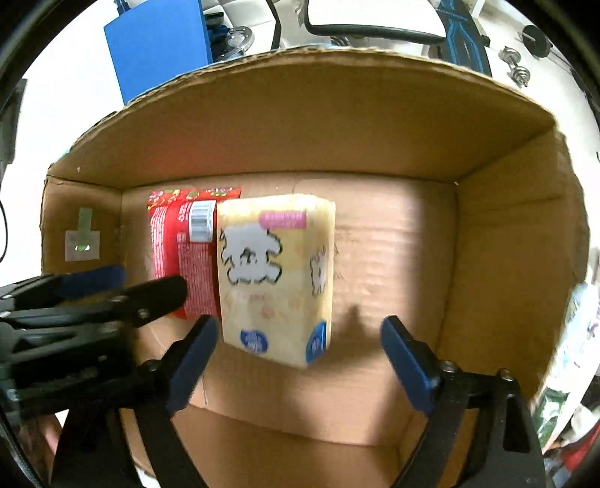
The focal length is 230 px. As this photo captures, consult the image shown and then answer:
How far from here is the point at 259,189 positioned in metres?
0.17

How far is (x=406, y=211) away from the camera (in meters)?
0.15

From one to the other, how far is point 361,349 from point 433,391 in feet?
0.36

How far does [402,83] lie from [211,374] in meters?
0.26

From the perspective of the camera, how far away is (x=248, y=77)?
70 mm

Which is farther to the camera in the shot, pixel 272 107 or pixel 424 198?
pixel 424 198

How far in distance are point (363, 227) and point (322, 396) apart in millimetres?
146

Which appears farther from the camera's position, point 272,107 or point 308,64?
point 272,107

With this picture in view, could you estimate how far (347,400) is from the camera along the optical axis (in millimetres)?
170

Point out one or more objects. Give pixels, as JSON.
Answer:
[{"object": "yellow tissue pack", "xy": [276, 274]}, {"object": "box", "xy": [506, 233]}]

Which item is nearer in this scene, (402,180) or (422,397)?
(422,397)

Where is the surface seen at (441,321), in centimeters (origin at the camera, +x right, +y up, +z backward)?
(11.2, -5.2, -14.9)

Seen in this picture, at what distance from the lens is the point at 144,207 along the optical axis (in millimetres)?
188

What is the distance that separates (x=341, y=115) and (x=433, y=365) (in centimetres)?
11.3

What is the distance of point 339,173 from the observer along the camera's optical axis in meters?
0.16

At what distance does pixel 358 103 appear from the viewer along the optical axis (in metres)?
0.08

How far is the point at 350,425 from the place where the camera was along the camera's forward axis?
0.562 ft

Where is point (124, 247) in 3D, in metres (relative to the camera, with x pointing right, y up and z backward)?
(-0.184, 0.008, -0.194)
